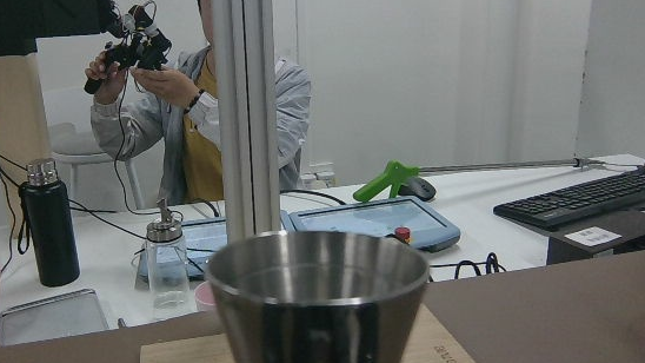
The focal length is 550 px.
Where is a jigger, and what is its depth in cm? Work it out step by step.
Location: (318, 307)
Edges: (227, 337), (407, 337)
Apparent size = 407 - 227 = 180 px
Real size ≈ 4.5 cm
Depth = focal length * real size / apparent size = 550 * 4.5 / 180 = 13.8 cm
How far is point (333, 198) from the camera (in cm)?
129.6
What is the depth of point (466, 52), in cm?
264.9
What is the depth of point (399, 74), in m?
2.681
